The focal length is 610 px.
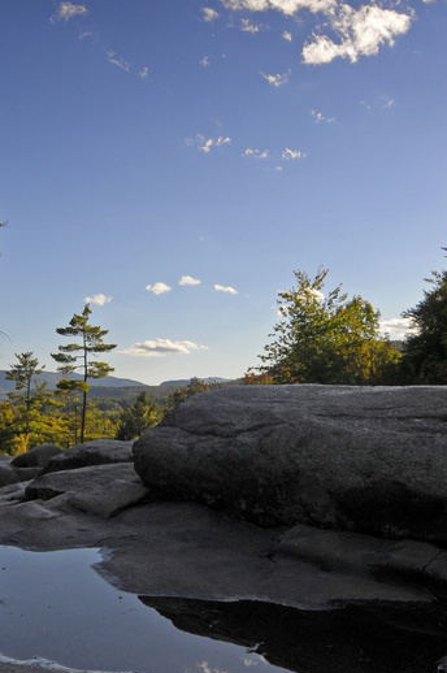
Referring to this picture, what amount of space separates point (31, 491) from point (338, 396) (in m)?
4.08

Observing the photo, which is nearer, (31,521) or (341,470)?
(341,470)

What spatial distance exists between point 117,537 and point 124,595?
5.19 feet

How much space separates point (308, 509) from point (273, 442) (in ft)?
2.53

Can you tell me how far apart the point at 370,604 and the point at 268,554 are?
1.28 meters

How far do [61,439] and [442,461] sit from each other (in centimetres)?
4962

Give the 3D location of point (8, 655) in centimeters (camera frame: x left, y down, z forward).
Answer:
(128, 191, 337)

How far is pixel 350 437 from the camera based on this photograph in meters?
5.73

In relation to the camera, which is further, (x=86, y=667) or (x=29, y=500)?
(x=29, y=500)

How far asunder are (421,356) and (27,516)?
1558 centimetres

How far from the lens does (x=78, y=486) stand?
24.6 feet

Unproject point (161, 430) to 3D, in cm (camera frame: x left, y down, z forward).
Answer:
(75, 118, 721)

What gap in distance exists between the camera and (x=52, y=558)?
5552mm

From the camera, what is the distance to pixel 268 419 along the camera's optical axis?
652cm

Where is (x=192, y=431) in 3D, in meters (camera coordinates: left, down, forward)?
(0.36, 1.16, 7.01)

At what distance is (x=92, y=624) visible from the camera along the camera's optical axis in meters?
3.95

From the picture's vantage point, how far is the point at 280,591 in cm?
461

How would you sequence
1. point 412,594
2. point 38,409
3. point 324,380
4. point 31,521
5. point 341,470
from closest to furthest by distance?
point 412,594, point 341,470, point 31,521, point 324,380, point 38,409

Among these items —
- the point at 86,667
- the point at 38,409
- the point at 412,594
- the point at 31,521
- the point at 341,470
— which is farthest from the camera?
the point at 38,409

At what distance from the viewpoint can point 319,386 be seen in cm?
816

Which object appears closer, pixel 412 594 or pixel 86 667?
pixel 86 667

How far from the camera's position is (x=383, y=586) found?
461 cm

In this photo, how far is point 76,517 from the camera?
22.0 feet
